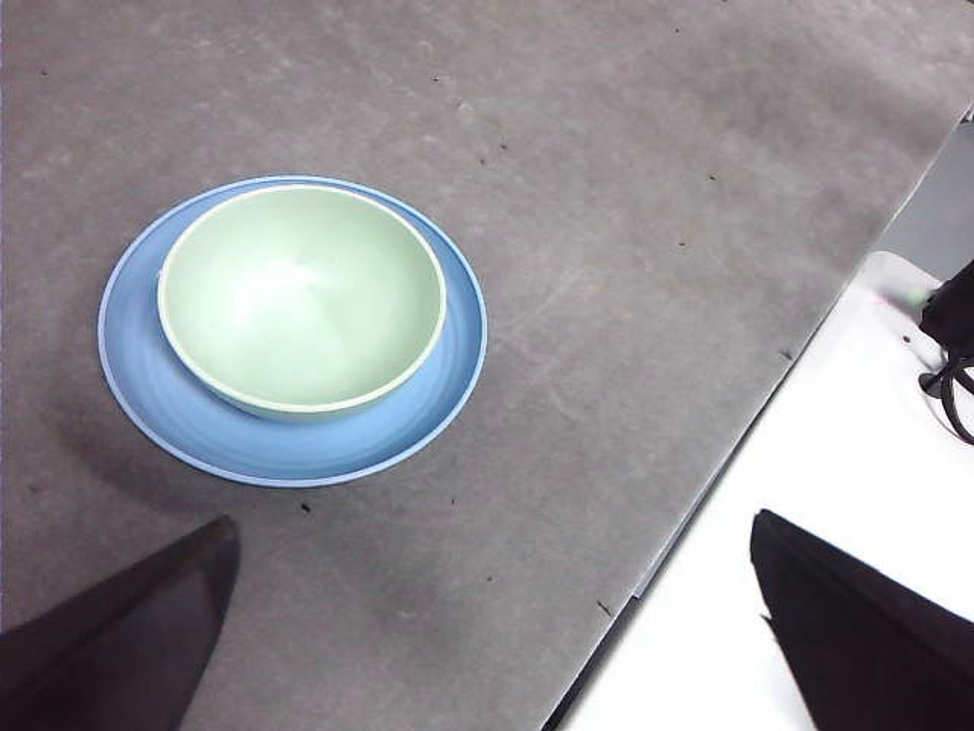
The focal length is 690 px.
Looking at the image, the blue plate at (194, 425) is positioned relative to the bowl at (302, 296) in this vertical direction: down.
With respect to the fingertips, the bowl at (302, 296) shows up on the left side of the frame.
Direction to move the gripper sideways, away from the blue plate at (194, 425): right.
